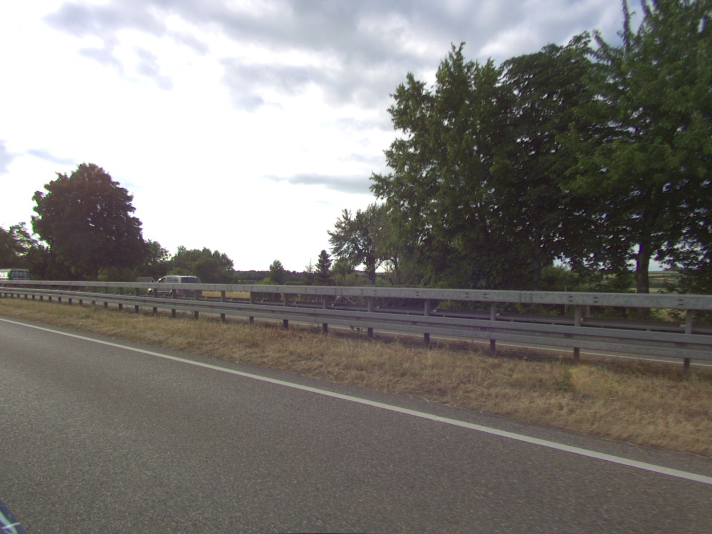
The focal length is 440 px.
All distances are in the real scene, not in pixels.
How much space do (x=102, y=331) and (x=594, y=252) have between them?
1678 cm

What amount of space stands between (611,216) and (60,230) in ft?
154

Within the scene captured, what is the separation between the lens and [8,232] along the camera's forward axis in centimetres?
6960

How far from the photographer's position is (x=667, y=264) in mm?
18459

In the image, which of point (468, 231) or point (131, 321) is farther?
point (468, 231)

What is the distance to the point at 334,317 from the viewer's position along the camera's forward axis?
964cm

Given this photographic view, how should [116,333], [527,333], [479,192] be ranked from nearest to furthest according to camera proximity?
[527,333] → [116,333] → [479,192]

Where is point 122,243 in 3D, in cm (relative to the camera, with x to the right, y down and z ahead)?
(-2542, -246, 4682)

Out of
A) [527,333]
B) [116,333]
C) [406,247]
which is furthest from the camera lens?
[406,247]

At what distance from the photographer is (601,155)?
45.9ft

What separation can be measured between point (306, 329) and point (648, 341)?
23.3 feet

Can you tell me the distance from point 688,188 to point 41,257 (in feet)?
282

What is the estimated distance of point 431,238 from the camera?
73.6 feet

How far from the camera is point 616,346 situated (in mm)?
6457

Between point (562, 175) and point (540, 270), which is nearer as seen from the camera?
point (562, 175)

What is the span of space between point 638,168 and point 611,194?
4.10 m

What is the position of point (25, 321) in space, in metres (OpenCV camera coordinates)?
(-10.69, 1.70, 13.70)

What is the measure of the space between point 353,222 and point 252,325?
59354mm

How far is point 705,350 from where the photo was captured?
590cm

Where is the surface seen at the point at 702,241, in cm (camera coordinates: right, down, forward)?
(1202, -87, 1627)

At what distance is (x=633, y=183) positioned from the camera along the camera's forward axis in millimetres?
13660

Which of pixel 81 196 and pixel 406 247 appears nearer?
pixel 406 247

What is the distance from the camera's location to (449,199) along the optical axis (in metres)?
22.4
